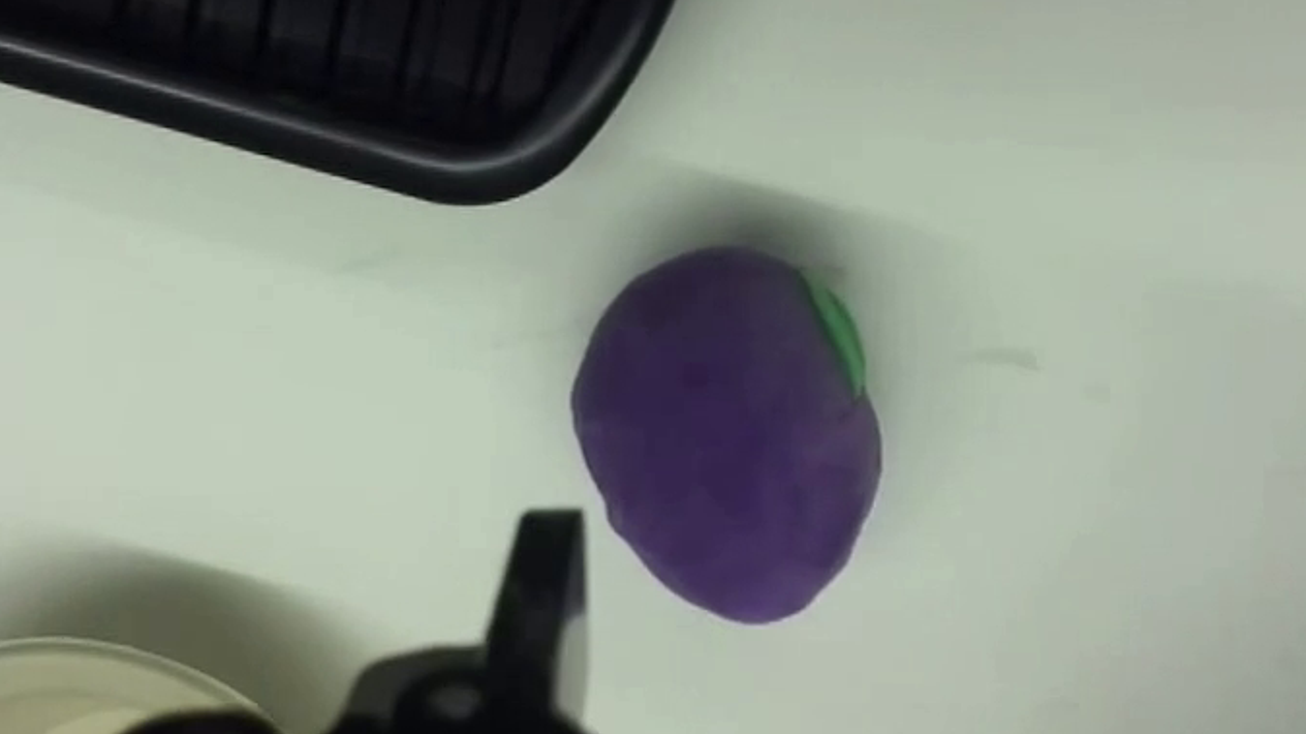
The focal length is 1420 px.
Operator: Determine whether the purple plushie is narrower than 100 mm.
Robot: Yes
Operator: how far away is the purple plushie from the camera in this shot
Robot: Roughly 299 mm
